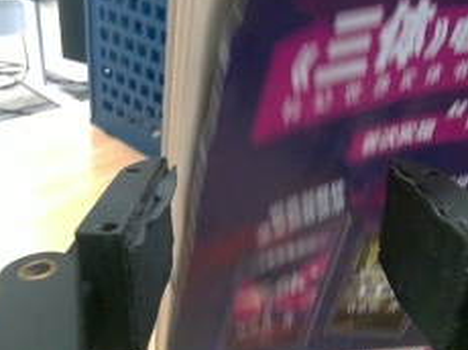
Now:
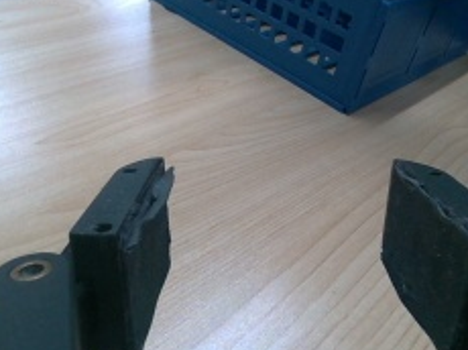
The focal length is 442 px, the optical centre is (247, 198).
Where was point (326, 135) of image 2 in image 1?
hidden
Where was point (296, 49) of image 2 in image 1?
hidden
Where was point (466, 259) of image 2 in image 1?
on the gripper
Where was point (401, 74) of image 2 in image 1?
hidden
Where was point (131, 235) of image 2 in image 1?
on the gripper
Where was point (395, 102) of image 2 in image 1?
hidden
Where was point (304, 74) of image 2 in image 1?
hidden
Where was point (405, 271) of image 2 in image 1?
on the gripper
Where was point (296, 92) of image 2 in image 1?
hidden
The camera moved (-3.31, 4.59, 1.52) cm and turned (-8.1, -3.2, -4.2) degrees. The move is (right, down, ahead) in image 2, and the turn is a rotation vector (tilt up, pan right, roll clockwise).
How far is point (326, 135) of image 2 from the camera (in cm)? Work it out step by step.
In image 1: hidden, so can't triangulate
Estimated depth ≈ 31.9 cm
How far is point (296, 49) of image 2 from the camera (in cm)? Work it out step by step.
In image 1: hidden, so can't triangulate
Estimated depth ≈ 35.8 cm
